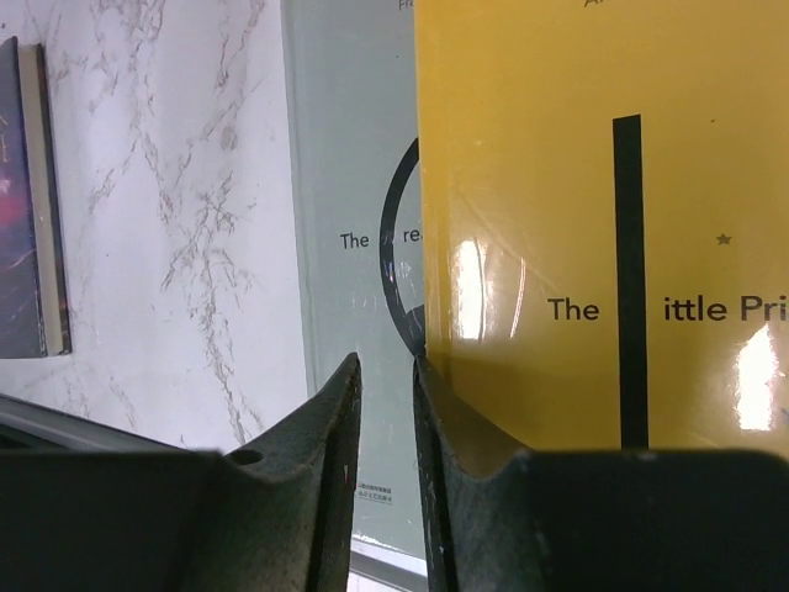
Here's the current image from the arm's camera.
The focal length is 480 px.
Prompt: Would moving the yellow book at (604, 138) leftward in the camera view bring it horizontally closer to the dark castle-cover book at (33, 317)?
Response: yes

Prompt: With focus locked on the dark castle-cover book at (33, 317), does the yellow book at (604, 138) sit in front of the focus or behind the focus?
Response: in front of the focus

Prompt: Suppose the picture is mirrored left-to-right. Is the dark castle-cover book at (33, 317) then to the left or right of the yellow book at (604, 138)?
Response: right

